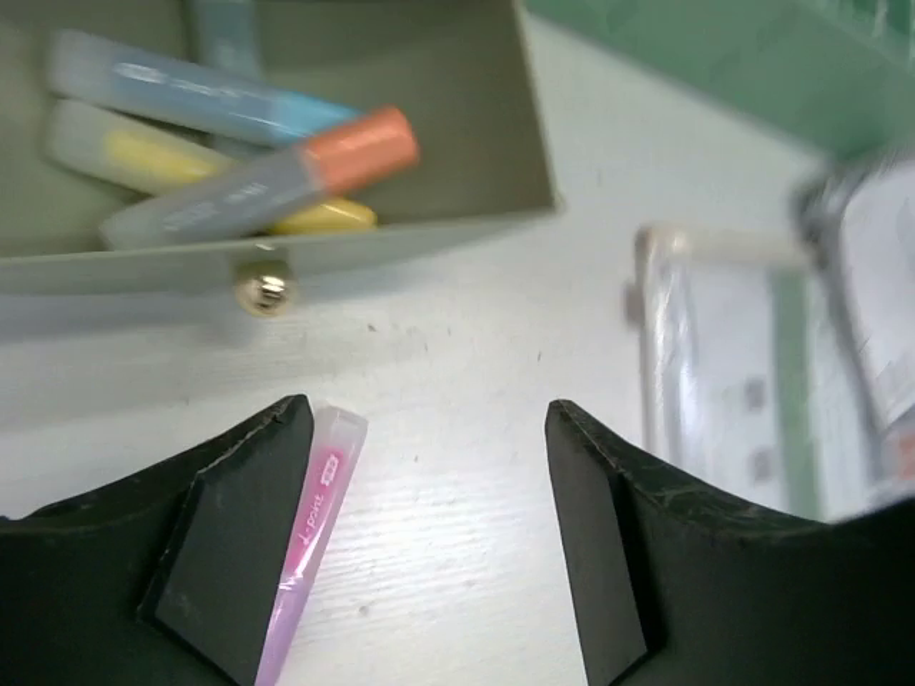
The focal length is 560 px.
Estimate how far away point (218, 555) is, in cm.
9.5
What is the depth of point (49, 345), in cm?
22.1
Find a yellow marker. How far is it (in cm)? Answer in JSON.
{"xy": [103, 143], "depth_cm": 19.6}
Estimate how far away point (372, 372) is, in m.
0.269
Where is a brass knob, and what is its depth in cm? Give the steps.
Pixel: (265, 285)
Edge pixels: (235, 293), (296, 286)
Span in the image = √((296 − 235)² + (293 − 286)²) = 61 px
Real span ≈ 2.2 cm
Depth = focal length × real span ÷ span in the image = 560 × 2.2 ÷ 61 = 20.2 cm
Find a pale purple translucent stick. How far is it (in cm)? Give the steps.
Pixel: (340, 429)
Edge pixels: (292, 640), (343, 410)
Span in the image = √((343 − 292)² + (640 − 410)²) = 236 px
Real span ≈ 10.2 cm
Depth = focal length × real span ÷ span in the image = 560 × 10.2 ÷ 236 = 24.2 cm
